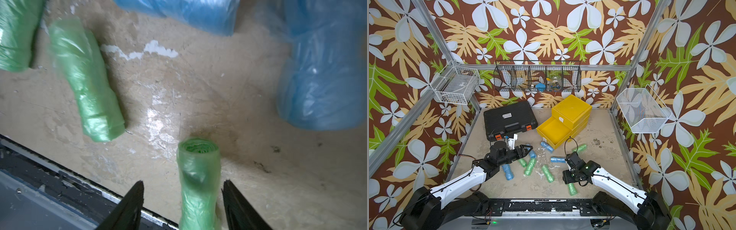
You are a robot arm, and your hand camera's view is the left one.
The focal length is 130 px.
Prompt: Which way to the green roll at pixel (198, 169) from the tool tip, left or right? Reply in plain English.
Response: To grasp the green roll at pixel (198, 169), the jaws have to slide right.

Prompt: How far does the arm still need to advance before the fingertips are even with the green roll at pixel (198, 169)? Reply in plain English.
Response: Moving straight along its axis, the tool tip reaches the level of the green roll at pixel (198, 169) after 1.3 cm.

